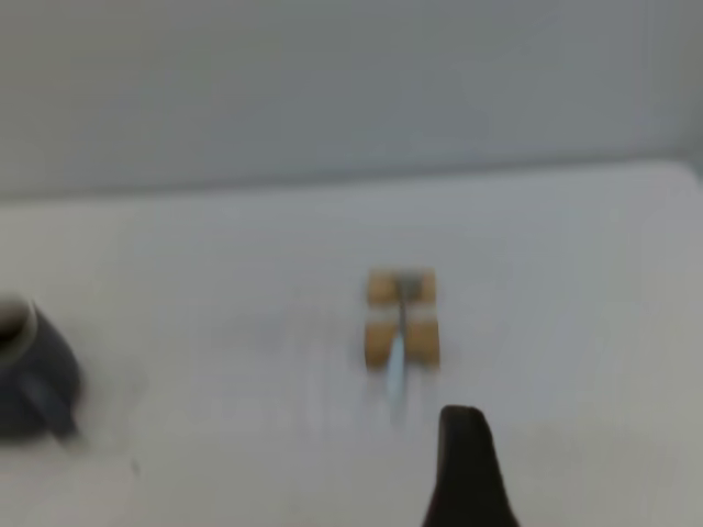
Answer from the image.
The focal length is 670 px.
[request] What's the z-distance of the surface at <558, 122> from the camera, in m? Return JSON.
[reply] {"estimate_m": 0.717}
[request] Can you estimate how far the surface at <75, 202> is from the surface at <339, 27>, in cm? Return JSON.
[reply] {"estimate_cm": 36.0}
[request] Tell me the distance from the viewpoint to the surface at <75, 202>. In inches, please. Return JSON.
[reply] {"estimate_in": 30.0}
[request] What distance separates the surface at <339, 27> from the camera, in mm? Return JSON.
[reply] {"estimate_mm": 637}
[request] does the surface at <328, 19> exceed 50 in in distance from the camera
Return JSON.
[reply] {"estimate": false}
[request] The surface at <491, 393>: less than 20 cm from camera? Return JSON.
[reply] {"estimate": false}
